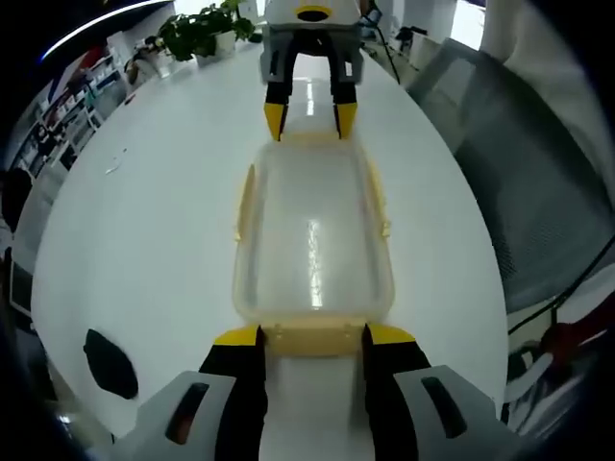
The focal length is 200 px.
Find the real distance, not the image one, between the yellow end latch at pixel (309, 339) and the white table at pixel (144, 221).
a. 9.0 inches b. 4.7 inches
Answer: a
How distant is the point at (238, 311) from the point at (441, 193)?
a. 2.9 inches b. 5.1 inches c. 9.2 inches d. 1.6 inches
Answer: c
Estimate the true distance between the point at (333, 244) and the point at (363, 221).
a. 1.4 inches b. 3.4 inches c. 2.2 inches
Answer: a
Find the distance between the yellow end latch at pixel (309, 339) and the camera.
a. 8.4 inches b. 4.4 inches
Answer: b
